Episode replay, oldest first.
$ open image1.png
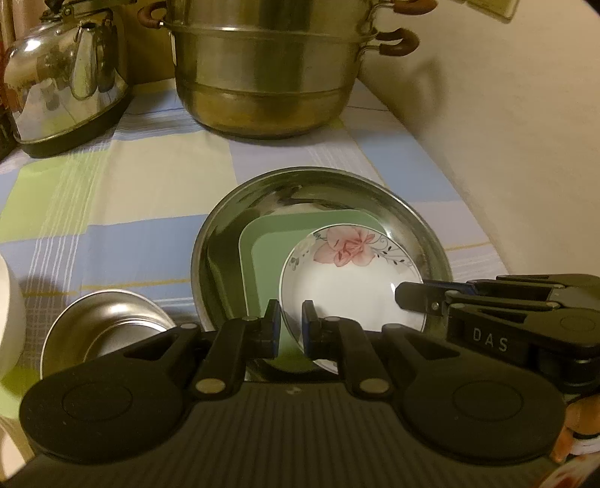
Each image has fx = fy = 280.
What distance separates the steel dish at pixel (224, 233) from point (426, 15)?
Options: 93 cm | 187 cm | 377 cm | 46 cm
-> 46 cm
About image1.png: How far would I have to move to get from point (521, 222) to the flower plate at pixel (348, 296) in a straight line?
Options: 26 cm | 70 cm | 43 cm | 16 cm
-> 26 cm
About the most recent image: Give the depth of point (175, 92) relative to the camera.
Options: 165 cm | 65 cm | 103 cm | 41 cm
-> 41 cm
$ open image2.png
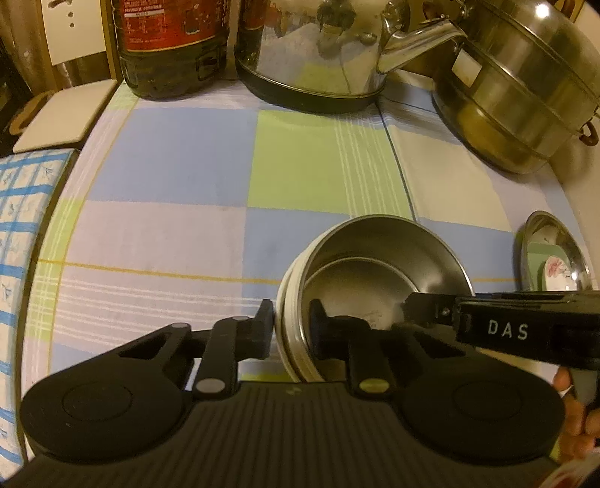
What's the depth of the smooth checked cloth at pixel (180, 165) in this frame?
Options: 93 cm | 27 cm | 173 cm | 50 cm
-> 27 cm
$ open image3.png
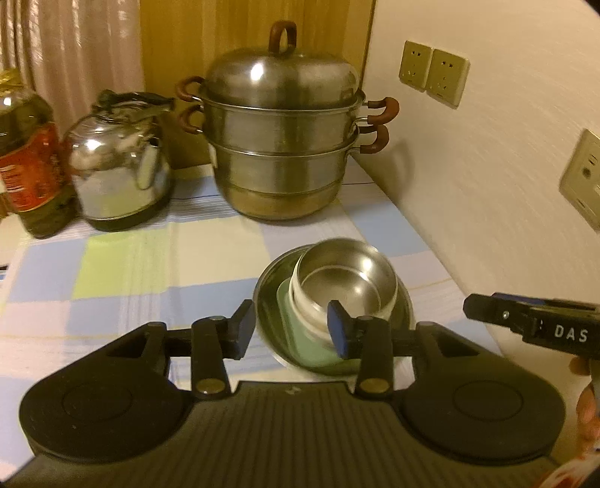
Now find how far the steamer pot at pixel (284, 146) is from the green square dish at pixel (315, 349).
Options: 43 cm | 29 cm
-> 29 cm
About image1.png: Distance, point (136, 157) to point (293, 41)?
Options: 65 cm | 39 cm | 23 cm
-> 23 cm
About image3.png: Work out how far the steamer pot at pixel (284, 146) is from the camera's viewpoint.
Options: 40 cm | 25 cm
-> 40 cm
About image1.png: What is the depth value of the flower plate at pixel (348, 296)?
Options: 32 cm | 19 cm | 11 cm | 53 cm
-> 19 cm
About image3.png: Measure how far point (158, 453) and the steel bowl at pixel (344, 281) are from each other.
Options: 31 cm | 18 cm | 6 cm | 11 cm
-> 31 cm
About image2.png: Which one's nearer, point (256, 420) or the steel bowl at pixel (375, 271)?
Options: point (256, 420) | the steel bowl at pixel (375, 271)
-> point (256, 420)
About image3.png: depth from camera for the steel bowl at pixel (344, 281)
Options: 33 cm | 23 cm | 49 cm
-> 33 cm
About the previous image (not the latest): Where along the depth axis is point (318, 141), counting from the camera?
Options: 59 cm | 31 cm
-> 31 cm
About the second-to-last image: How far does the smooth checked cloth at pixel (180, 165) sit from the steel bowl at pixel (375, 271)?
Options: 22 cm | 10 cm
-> 22 cm
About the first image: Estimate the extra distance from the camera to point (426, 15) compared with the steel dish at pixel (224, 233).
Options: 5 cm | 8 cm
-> 8 cm
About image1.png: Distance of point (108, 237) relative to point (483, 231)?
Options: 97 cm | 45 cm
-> 45 cm
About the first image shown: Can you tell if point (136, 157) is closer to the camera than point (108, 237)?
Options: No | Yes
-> No
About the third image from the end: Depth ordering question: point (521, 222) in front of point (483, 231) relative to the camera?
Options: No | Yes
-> Yes
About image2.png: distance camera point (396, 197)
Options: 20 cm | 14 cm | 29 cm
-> 29 cm
